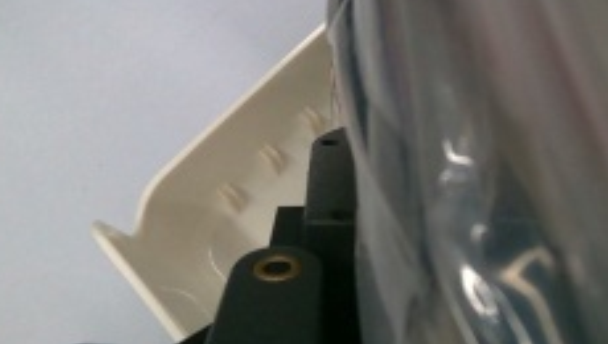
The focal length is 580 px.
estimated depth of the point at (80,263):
273 millimetres
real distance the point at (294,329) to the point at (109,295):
221 millimetres
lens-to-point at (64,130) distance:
301 millimetres
